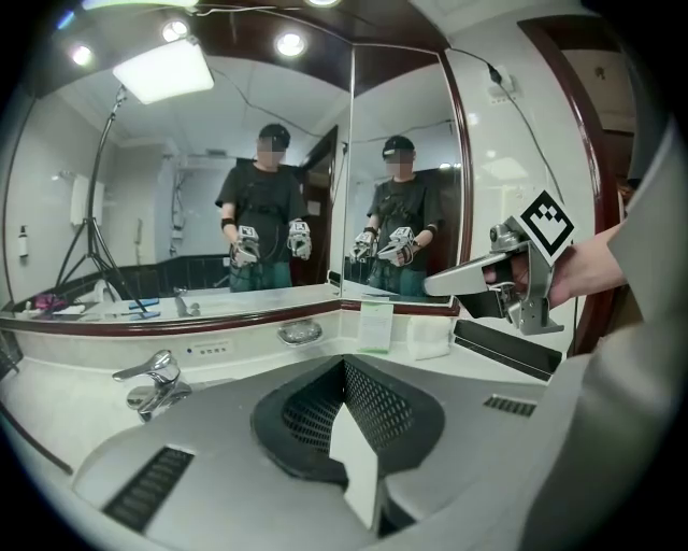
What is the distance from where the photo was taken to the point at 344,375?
9.9 centimetres

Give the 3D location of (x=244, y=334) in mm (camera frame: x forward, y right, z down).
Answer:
(347, -236, 149)

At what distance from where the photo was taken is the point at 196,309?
422 mm

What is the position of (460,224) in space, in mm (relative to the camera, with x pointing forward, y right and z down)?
(410, 358, -147)

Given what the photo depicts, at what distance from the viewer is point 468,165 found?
370 mm

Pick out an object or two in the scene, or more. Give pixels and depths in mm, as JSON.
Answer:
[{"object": "dish", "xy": [301, 334], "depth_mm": 378}]

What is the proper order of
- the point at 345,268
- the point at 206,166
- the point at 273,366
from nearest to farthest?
the point at 273,366
the point at 345,268
the point at 206,166

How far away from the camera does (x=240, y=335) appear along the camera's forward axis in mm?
342

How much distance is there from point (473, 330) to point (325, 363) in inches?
20.60

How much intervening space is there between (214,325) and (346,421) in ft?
1.122

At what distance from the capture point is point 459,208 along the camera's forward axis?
403mm

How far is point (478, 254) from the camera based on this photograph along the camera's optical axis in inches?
15.48

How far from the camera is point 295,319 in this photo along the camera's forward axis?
412 millimetres

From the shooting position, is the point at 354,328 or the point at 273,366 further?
the point at 354,328

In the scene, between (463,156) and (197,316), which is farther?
(463,156)

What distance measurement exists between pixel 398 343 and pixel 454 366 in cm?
17.8

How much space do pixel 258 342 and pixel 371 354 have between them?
0.310 m

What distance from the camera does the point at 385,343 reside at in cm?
43.3
